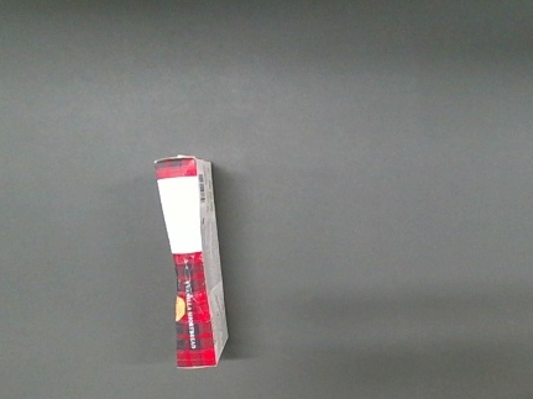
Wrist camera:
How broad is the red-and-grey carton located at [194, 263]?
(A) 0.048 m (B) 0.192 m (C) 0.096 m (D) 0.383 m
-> A
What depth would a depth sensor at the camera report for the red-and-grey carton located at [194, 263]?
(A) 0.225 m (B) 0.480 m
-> B
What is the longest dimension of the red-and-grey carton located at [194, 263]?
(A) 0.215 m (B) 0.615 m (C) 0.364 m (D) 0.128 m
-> A
